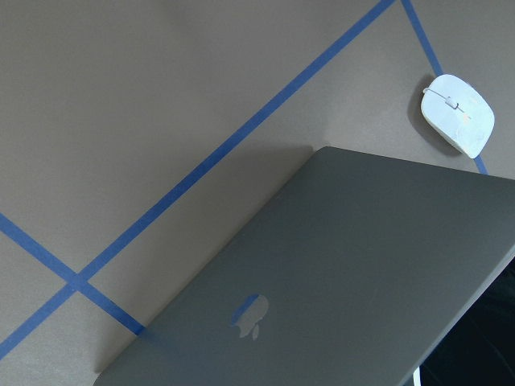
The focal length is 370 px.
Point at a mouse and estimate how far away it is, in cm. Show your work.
Location: (453, 108)
Edges: (440, 133), (479, 94)
Span in the image = √((479 - 440)² + (133 - 94)²) = 55 px
True span ≈ 6.3 cm
Depth = focal length × true span / span in the image = 370 × 6.3 / 55 = 42.4 cm
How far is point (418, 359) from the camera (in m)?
0.158
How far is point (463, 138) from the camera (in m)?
0.410
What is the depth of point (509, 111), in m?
0.454
